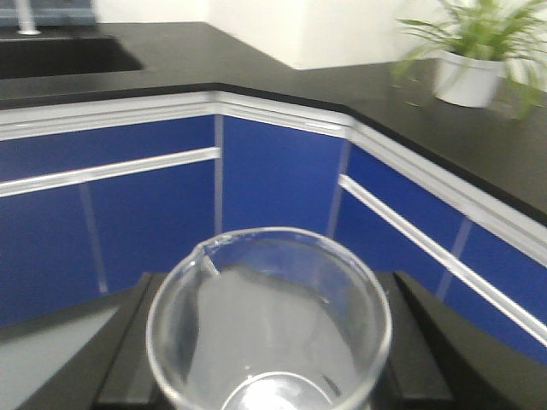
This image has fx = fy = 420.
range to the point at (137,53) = 1.32 m
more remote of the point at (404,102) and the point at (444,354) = The point at (404,102)
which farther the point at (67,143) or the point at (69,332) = The point at (69,332)
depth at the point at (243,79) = 1.19 m
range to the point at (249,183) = 1.30 m
